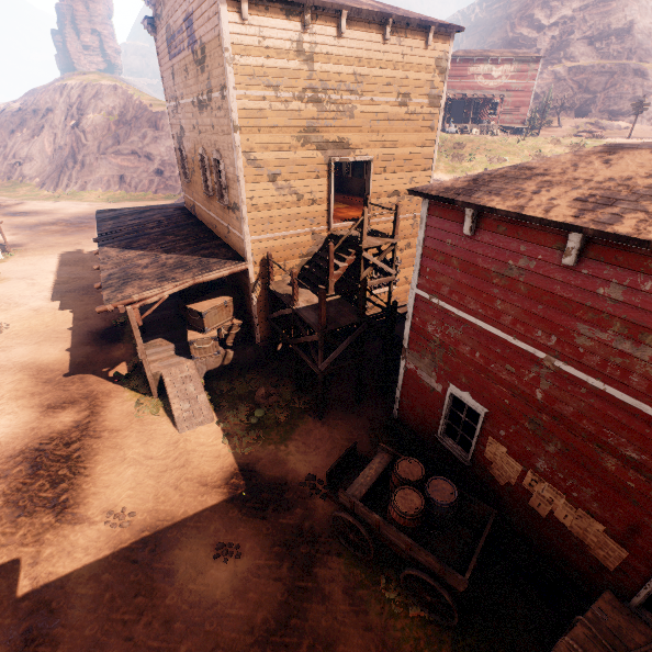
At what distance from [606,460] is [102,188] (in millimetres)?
55845

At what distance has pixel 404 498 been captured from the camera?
6835 millimetres

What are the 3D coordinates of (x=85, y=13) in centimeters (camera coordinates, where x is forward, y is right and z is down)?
(6275, -4329, -5616)

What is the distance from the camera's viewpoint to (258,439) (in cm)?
1061

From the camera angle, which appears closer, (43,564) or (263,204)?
(43,564)

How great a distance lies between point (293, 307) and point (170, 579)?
23.4ft

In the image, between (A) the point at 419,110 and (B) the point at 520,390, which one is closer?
(B) the point at 520,390

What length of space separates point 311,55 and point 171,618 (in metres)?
14.0

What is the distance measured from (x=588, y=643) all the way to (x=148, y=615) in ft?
24.6

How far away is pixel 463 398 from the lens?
24.5 ft

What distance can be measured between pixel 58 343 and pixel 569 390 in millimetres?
18054

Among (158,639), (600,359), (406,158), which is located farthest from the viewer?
(406,158)

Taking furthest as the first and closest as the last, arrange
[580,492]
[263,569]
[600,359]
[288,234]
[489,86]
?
[489,86] → [288,234] → [263,569] → [580,492] → [600,359]

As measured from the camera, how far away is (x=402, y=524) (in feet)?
21.9

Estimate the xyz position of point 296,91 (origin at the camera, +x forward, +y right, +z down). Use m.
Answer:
(10.23, -0.85, -6.87)

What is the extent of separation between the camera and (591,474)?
5.56 m

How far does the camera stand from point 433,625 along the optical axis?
22.1ft

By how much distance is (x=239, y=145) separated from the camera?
10.1 m

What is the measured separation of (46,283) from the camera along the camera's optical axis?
20.6m

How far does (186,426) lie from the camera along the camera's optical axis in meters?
10.9

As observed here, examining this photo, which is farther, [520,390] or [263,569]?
[263,569]

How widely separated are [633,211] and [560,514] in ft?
16.6

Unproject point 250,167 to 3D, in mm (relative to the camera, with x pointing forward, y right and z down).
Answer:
(10499, -2253, -4761)
